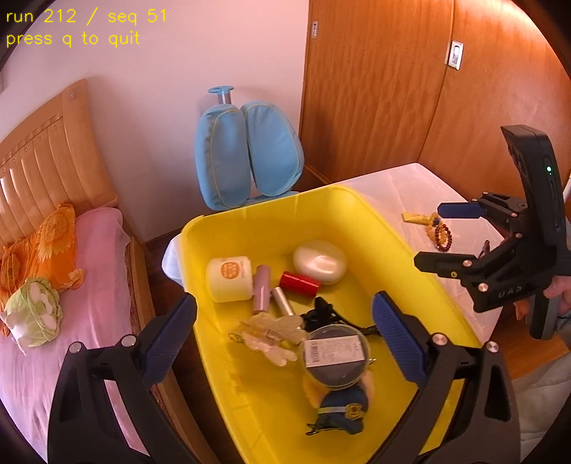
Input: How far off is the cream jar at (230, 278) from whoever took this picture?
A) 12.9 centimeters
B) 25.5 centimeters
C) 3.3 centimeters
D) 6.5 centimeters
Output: B) 25.5 centimeters
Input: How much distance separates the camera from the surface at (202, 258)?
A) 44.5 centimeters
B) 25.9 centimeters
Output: B) 25.9 centimeters
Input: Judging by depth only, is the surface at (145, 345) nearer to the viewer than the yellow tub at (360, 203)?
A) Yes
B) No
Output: A) Yes
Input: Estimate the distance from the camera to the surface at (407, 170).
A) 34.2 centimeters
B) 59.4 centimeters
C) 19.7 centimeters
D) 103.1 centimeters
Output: B) 59.4 centimeters
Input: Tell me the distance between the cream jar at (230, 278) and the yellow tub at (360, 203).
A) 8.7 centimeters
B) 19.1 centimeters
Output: B) 19.1 centimeters
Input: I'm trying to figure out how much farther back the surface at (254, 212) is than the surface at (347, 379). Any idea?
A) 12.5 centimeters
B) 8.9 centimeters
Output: B) 8.9 centimeters
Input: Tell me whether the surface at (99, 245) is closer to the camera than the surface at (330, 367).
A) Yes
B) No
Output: B) No
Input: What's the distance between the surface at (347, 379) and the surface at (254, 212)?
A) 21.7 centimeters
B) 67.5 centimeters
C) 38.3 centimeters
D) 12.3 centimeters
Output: A) 21.7 centimeters
